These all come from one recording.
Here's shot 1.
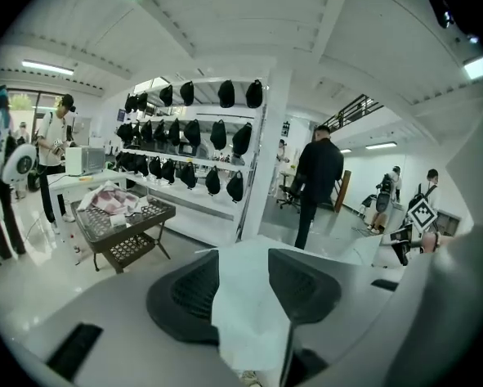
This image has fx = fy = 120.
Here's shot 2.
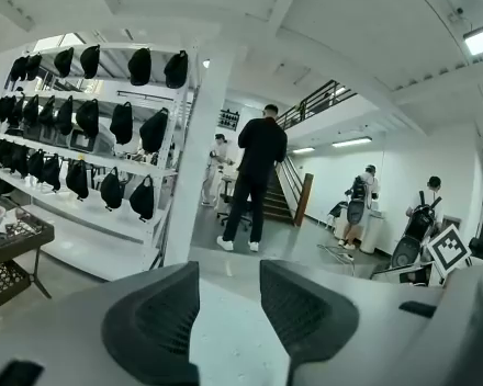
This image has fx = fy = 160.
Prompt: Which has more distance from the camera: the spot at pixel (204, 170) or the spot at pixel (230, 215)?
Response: The spot at pixel (230, 215).

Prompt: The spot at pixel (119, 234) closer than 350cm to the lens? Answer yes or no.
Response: Yes.

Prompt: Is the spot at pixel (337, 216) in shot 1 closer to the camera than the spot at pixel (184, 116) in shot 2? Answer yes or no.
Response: No.

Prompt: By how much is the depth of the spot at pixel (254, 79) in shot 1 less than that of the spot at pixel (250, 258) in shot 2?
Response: 91cm.

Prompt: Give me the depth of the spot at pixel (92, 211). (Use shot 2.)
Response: About 93cm.

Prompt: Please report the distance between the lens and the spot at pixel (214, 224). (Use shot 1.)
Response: About 168cm.

